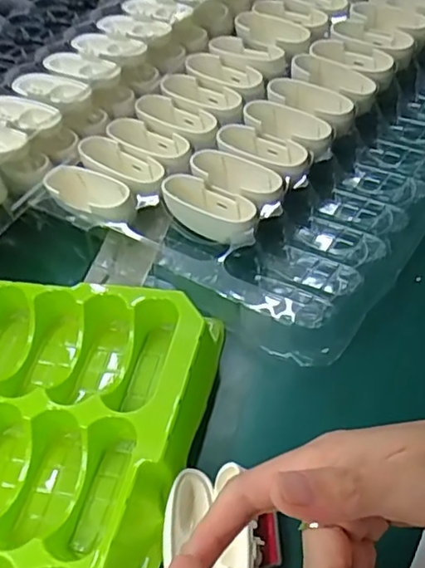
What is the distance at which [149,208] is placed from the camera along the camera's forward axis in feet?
1.345

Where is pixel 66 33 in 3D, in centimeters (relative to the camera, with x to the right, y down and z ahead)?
(-11.0, -19.1, 53.0)

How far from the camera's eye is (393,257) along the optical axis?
368mm

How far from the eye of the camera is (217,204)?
412 mm

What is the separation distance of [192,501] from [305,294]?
144mm

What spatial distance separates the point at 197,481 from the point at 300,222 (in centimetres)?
20.0

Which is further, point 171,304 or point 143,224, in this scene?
point 143,224

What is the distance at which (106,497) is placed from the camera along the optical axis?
29.5cm

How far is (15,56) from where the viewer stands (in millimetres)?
517

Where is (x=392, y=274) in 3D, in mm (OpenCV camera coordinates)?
(112, -5, 361)

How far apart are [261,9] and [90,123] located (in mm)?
189

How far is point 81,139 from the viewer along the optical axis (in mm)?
465

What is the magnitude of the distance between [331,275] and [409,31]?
0.244 m

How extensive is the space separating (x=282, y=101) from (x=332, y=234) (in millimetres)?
121

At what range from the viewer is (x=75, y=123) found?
46.2cm

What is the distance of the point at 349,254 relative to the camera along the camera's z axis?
373 millimetres

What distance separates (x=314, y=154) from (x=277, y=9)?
0.185m

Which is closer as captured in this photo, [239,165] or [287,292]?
[287,292]

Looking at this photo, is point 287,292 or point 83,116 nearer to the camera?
point 287,292

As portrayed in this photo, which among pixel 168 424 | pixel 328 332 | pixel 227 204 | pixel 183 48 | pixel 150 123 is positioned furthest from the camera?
pixel 183 48

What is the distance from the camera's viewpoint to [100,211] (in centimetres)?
40.3

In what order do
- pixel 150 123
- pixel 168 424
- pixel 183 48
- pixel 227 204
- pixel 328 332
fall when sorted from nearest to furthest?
pixel 168 424
pixel 328 332
pixel 227 204
pixel 150 123
pixel 183 48

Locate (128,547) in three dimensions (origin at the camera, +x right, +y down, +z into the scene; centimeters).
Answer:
(-3.8, 11.8, 25.4)
